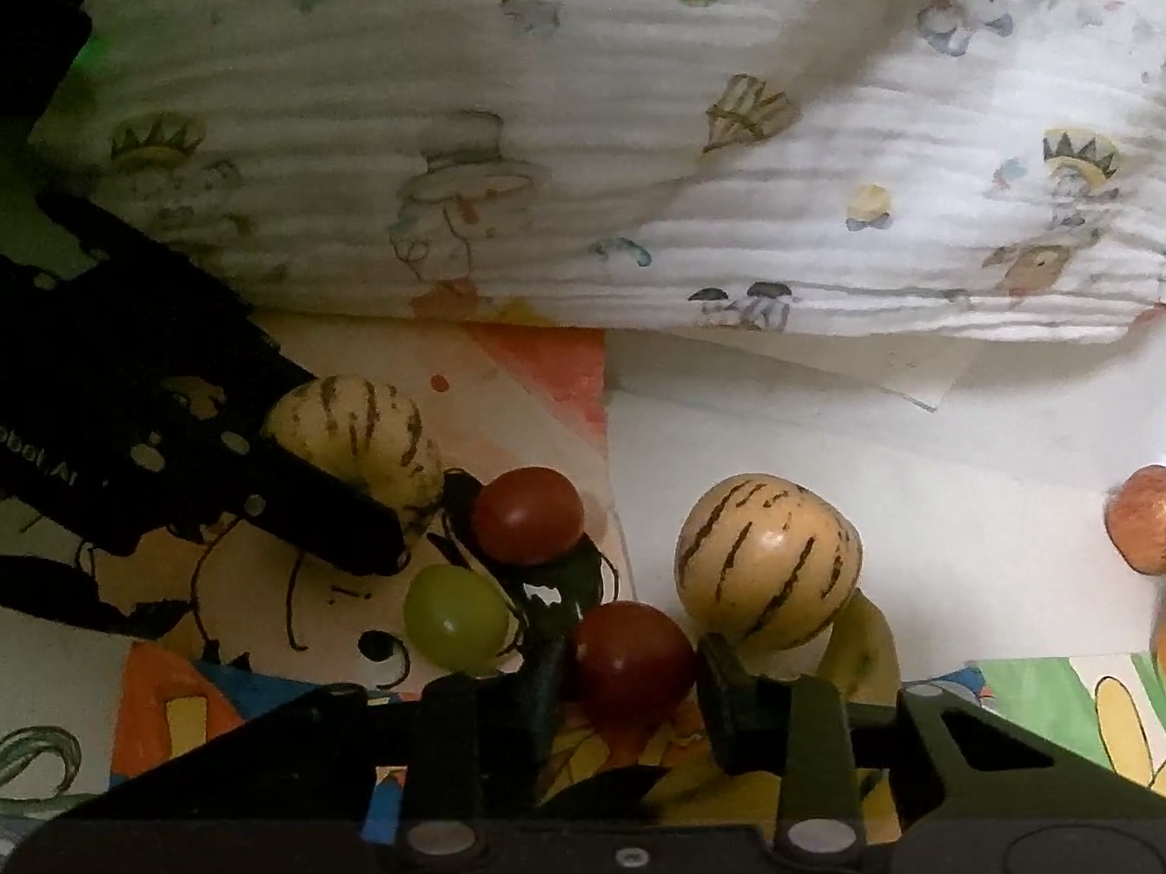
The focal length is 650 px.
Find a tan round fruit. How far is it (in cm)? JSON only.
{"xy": [766, 563], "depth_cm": 16.1}
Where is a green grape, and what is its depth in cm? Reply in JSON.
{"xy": [453, 610], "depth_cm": 15.3}
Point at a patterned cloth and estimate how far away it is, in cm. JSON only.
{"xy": [979, 116], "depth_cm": 16.7}
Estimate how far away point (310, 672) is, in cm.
14.6
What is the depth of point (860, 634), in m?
0.17
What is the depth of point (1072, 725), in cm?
20.4
